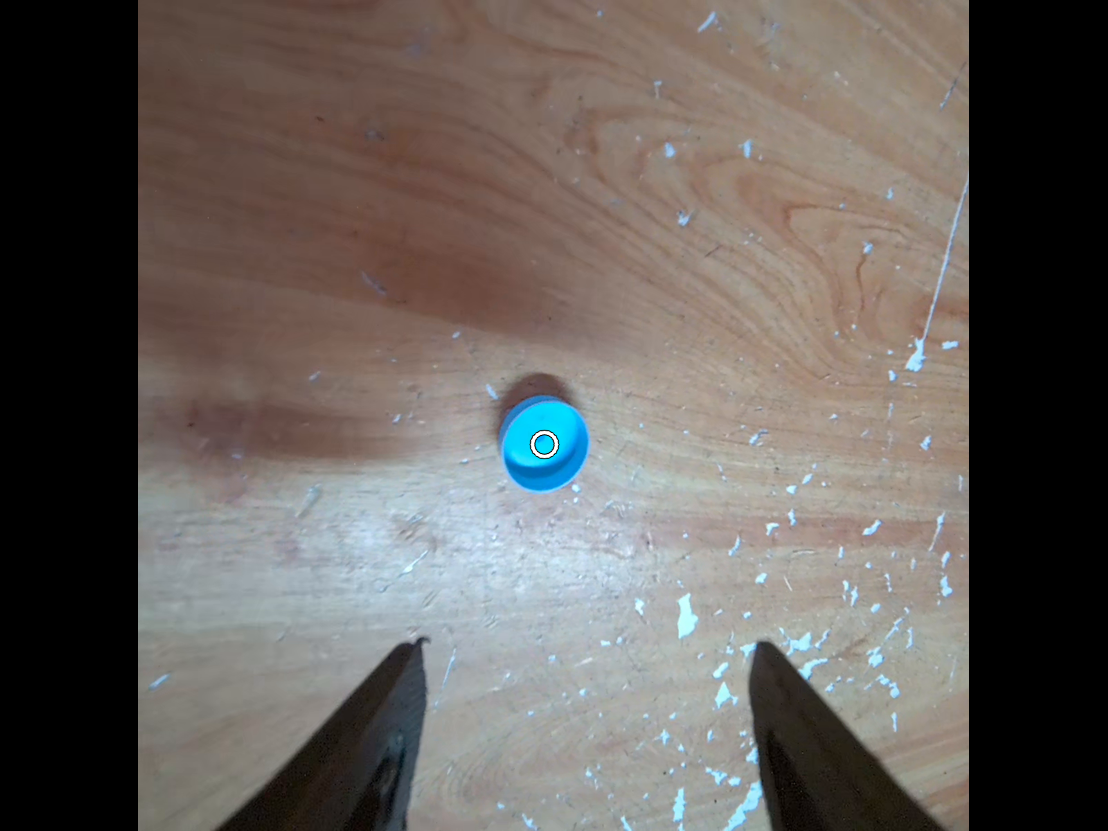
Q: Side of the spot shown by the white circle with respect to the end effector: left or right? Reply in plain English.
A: Horizontally, the spot shown by the white circle is offset from the gripper to the left.
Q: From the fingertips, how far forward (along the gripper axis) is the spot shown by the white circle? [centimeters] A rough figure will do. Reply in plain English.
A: The gripper's remaining advance to be level with the spot shown by the white circle is 6 cm.
